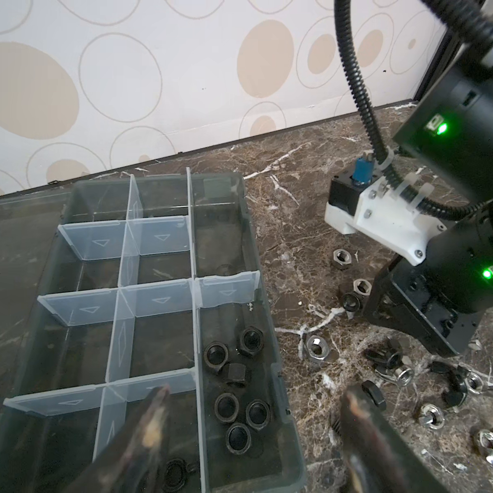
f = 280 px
Compute the lateral displacement of the silver nut at 486,440 from the center of the fingertips.
Right: 8 inches.
does the tool need to go right to center on the black nut at 237,372
Reply YES or NO.
NO.
Suppose you drive the end effector forward by 1 inch. Would you still come up short of the silver nut at 486,440? Reply YES or NO.
YES.
What is the remaining forward travel for the fingers to reach the black nut at 237,372?
4 inches.
